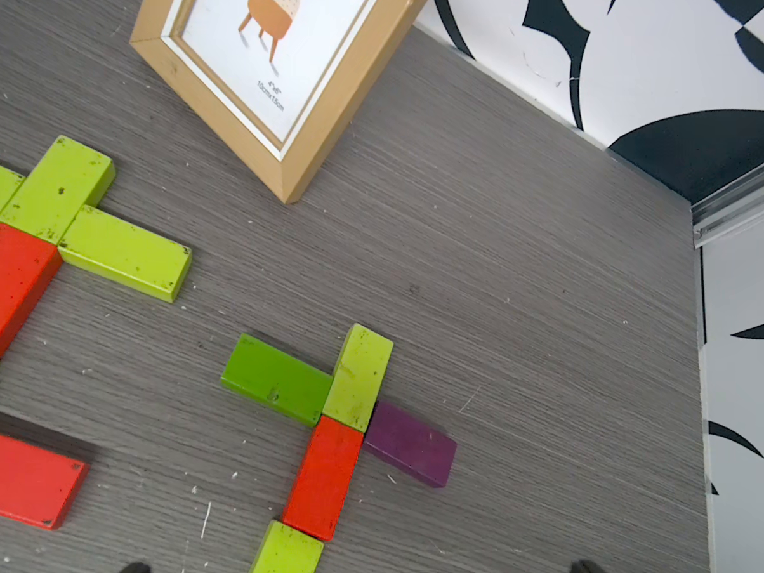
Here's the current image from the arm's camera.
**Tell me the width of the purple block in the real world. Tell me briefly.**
Around 3.0 centimeters, I'd say.

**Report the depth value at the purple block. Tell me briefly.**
Roughly 26.2 centimeters from the viewpoint.

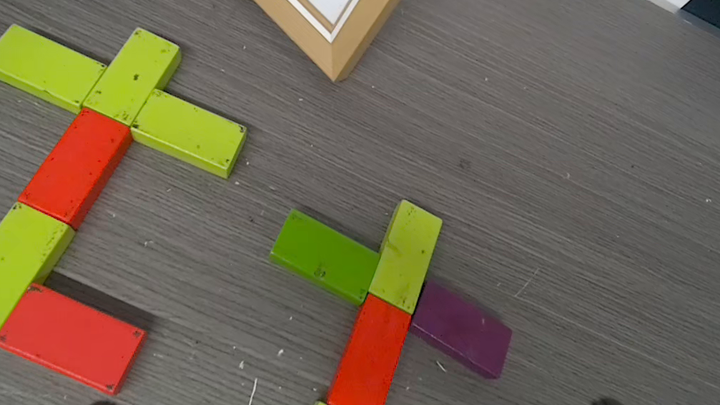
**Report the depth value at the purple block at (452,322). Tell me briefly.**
Roughly 27.9 centimeters from the viewpoint.

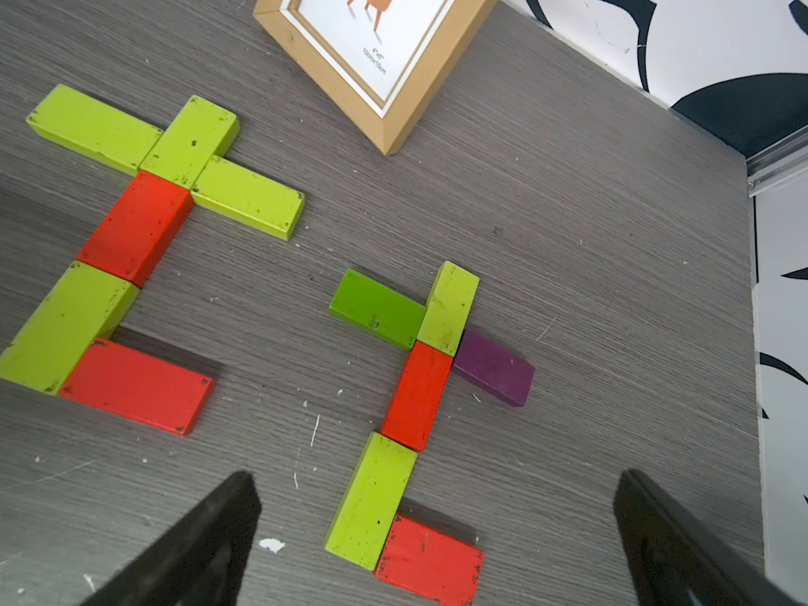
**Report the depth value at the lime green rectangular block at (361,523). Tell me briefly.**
Roughly 20.7 centimeters from the viewpoint.

